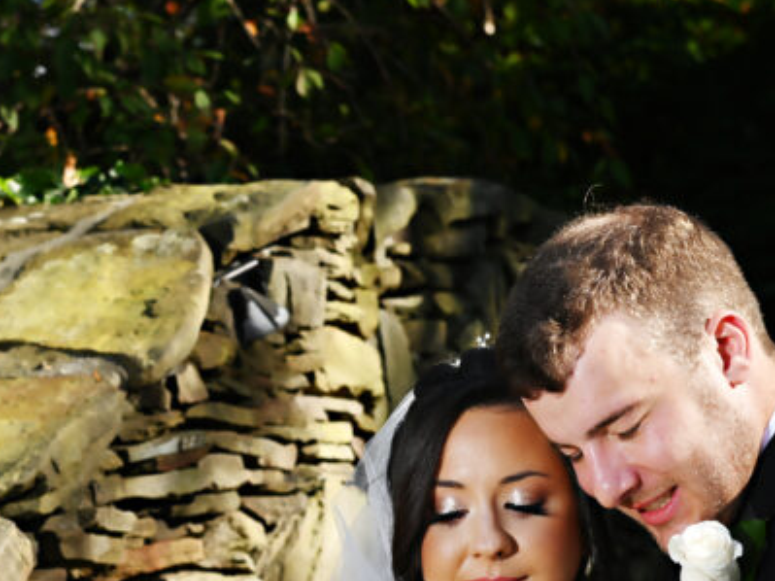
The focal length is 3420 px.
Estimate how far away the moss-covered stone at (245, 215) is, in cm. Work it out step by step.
Edges: (98, 228), (359, 212)
Physical span ≈ 34.9 cm
Apparent span = √((359 - 98)² + (228 - 212)²) = 261 px
Depth = focal length · physical span / apparent span = 3420 · 34.9 / 261 = 457.3 cm
